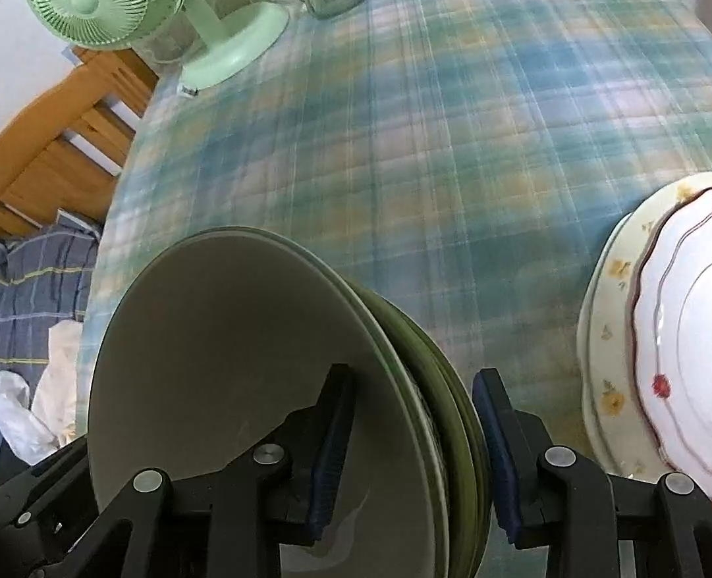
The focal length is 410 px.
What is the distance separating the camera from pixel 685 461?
0.401ft

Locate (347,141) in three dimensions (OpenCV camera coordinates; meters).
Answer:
(-0.009, -0.121, 0.320)

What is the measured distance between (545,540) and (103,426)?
137 mm

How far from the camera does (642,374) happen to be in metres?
0.143

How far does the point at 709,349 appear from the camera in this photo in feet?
0.490

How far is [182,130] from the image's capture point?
43.5cm

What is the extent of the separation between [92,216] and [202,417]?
1.060m

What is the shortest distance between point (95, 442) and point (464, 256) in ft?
0.730

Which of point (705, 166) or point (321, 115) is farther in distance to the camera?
point (321, 115)

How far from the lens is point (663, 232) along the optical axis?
0.156 metres

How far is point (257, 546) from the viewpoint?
57 millimetres

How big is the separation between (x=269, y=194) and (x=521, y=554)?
31.8cm

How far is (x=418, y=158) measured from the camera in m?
0.288

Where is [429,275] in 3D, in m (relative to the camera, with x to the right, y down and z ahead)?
(0.046, -0.008, 0.253)

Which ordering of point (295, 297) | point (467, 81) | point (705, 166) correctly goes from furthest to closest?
point (467, 81), point (705, 166), point (295, 297)

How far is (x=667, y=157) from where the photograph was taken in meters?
0.212

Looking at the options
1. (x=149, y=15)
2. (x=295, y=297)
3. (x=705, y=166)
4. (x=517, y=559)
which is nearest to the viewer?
(x=295, y=297)

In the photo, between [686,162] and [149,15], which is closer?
[686,162]

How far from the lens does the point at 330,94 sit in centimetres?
35.4

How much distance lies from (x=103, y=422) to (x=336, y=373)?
8.8 cm

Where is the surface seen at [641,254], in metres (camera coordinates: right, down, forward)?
(0.139, -0.016, 0.163)

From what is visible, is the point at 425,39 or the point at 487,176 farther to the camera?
the point at 425,39

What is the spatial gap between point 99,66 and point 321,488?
29.65 inches
